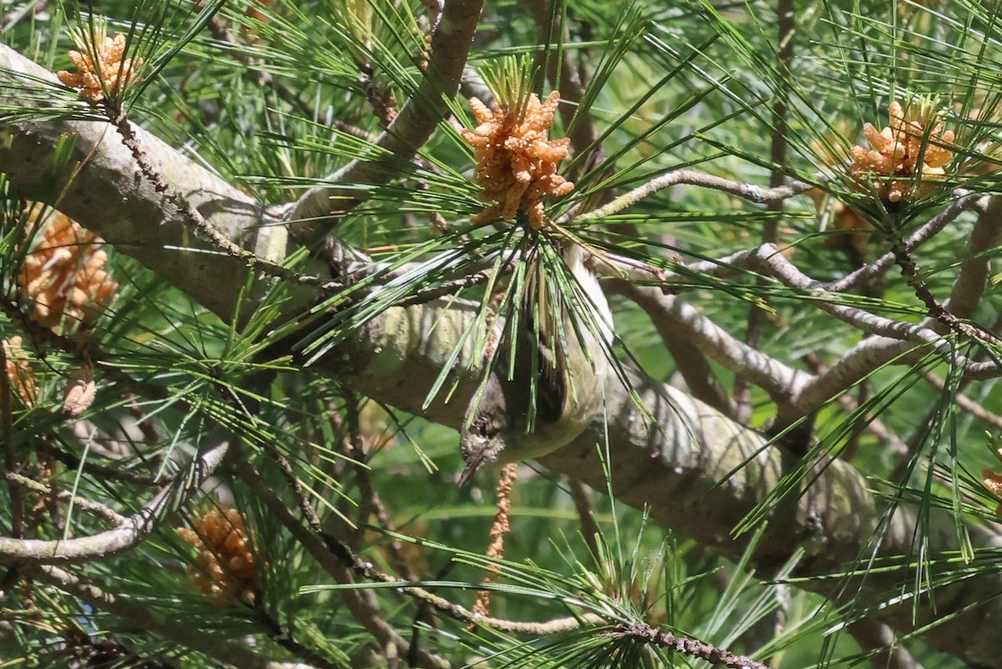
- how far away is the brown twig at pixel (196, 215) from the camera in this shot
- 61.8 cm
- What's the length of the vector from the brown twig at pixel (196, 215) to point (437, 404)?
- 19.5 cm
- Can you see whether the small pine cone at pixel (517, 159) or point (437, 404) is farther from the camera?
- point (437, 404)
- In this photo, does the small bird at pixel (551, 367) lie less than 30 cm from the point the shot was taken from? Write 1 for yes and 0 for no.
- 0
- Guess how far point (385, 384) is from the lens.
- 74.5 cm
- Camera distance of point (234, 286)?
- 70.4 cm
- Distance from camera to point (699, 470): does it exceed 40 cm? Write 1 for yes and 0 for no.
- 1
